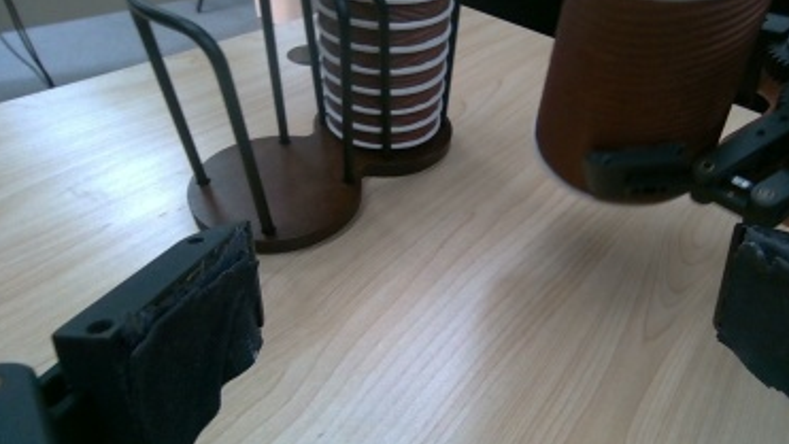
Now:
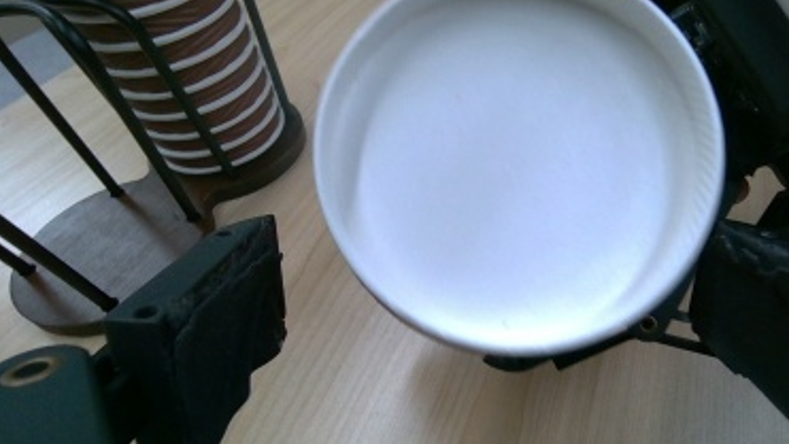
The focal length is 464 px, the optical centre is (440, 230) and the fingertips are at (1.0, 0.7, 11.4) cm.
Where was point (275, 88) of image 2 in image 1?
[443, 95]
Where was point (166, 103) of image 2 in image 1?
[370, 77]
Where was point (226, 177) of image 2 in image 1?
[381, 156]
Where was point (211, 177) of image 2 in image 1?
[370, 152]
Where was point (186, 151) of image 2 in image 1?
[360, 123]
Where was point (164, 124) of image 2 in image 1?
[355, 95]
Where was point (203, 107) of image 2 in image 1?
[394, 90]
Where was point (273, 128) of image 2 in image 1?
[431, 127]
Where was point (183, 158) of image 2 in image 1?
[356, 128]
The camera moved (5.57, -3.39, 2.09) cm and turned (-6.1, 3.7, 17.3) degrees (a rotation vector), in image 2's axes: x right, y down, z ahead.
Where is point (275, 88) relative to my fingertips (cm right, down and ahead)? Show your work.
Same point in image 1: (443, 95)
Lens distortion: small
With the camera's turn undone = (443, 95) rotated by (6.1, -3.7, -17.3) degrees = (363, 50)
Parallax in x = 363 - 275 = 88 px
Pixels from centre = 363 - 440 = -77 px
Depth = (focal length × move right - pixels from centre × move ahead) / parallax = (464 × 5.57 - (-77) × 2.09) / 88 = (2584.48 - (-160.93)) / 88 = 2745.41 / 88 = 31.2 cm
Right of the camera = (x - centre x) × depth / focal length = (275 - 440) × 31.2 / 464 = -11.1 cm
Down from the camera = (y - centre y) × depth / focal length = (88 - 230) × 31.2 / 464 = -9.5 cm
From the fingertips = (right, down, depth) - fingertips = (-11.1, -9.5, 31.2) - (1.0, 0.7, 11.4) = (-12.1, -10.2, 19.8) cm
Would the fingertips close on that exact spot? no
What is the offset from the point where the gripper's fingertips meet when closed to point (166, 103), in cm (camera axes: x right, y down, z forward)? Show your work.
Same point in image 1: (370, 77)
Lens distortion: small
With the camera's turn undone = (370, 77) rotated by (6.1, -3.7, -17.3) degrees = (283, 52)
Parallax in x = 283 - 166 = 117 px
Pixels from centre = 283 - 440 = -157 px
Depth = (focal length × move right - pixels from centre × move ahead) / parallax = (464 × 5.57 - (-157) × 2.09) / 117 = (2584.48 - (-328.13)) / 117 = 2912.61 / 117 = 24.9 cm
Right of the camera = (x - centre x) × depth / focal length = (166 - 440) × 24.9 / 464 = -14.7 cm
Down from the camera = (y - centre y) × depth / focal length = (103 - 230) × 24.9 / 464 = -6.8 cm
From the fingertips = (right, down, depth) - fingertips = (-14.7, -6.8, 24.9) - (1.0, 0.7, 11.4) = (-15.7, -7.5, 13.5) cm
Would the fingertips close on that exact spot? no
